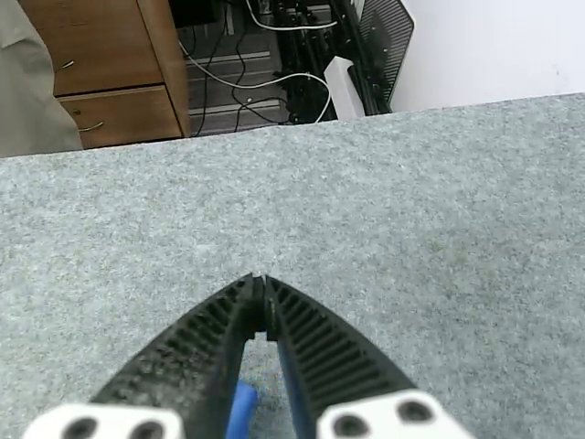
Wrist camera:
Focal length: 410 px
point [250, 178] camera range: 32 cm
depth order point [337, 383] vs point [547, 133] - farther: point [547, 133]
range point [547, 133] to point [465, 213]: 9 cm
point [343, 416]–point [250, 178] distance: 26 cm
